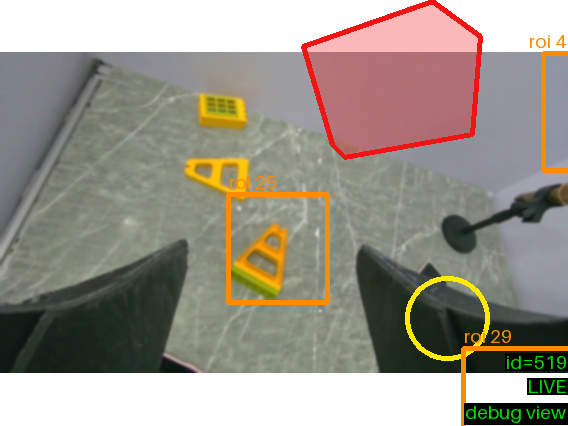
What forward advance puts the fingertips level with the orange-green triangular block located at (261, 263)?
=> around 19.8 cm
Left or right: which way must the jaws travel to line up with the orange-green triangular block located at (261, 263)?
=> left
